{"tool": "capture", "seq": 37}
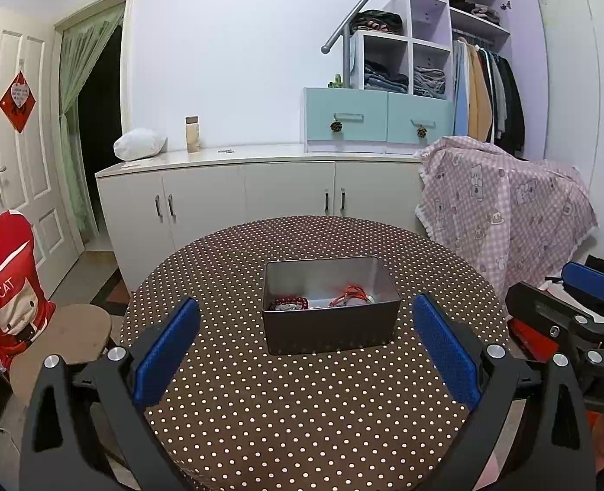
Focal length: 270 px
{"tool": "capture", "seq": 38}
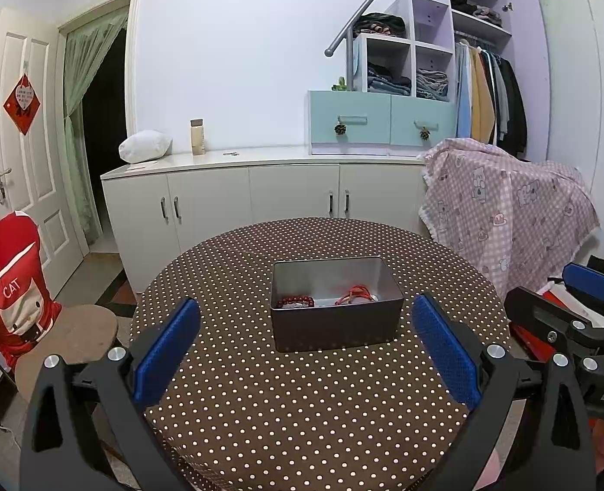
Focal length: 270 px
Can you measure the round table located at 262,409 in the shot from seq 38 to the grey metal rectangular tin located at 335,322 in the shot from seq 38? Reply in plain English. Around 117 mm.
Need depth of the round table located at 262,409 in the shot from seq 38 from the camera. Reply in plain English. 218 mm or so.
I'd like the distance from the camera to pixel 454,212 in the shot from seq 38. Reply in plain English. It's roughly 988 mm from the lens.
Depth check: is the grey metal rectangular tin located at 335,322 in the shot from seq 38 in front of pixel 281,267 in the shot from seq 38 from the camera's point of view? Yep
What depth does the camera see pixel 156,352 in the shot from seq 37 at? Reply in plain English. It's about 75 mm away.
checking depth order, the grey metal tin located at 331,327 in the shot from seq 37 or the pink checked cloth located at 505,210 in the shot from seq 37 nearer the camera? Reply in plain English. Should be the grey metal tin.
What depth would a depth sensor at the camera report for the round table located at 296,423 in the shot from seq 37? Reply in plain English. The camera is 202 mm from the round table located at 296,423 in the shot from seq 37.
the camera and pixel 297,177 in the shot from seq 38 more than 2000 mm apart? Nope
